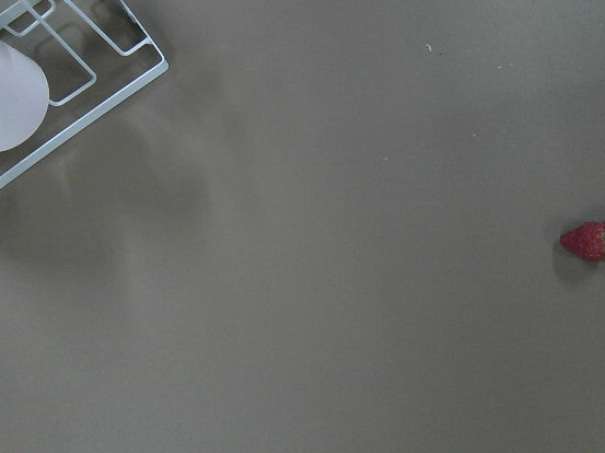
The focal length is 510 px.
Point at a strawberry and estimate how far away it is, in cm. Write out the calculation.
Location: (592, 240)
Opposite edges: (588, 222), (588, 260)
Apparent size = 260 - 222 = 38 px
True size ≈ 2.8 cm
Distance from the camera = focal length × true size / apparent size = 510 × 2.8 / 38 = 37.6 cm
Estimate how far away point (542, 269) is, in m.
0.40
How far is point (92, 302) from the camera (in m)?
0.41
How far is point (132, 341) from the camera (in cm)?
40.6
